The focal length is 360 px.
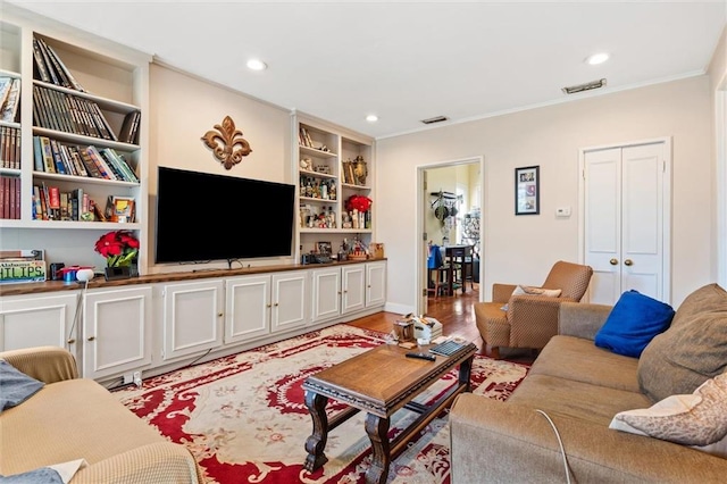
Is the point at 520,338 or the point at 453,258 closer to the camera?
the point at 520,338

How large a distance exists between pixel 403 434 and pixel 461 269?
5.90m

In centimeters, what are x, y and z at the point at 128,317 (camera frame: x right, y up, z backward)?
(-177, -57, -268)

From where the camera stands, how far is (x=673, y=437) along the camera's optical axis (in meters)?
0.95

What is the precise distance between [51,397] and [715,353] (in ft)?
8.56

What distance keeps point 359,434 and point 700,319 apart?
1701 mm

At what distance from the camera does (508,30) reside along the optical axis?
2.57 metres

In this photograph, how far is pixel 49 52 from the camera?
8.28ft

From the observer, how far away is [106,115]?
2967 mm

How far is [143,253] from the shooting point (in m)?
2.97

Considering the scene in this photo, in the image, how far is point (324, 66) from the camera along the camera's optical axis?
10.3ft

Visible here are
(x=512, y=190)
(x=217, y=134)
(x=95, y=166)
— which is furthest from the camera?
(x=512, y=190)

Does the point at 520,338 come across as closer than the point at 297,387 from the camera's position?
No

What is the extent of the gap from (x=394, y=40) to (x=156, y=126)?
7.21ft

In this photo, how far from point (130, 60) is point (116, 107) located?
0.39 meters

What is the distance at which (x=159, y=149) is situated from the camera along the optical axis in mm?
3205

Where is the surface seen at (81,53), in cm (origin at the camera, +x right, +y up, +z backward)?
(-221, 147, -278)

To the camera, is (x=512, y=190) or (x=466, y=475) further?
(x=512, y=190)

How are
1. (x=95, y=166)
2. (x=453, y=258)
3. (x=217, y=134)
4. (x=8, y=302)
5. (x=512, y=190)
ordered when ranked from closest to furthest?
(x=8, y=302) → (x=95, y=166) → (x=217, y=134) → (x=512, y=190) → (x=453, y=258)

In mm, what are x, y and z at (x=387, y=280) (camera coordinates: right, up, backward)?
(369, -574, -5363)

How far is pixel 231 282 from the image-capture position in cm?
335

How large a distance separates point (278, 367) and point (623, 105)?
417 centimetres

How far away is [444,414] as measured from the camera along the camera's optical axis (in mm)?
2299
